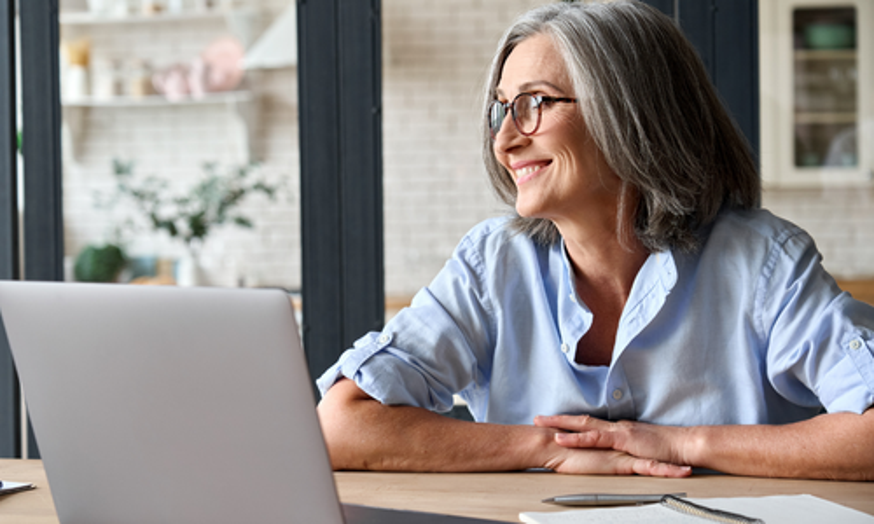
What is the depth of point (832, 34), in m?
4.234
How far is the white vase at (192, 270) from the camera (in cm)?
473.8
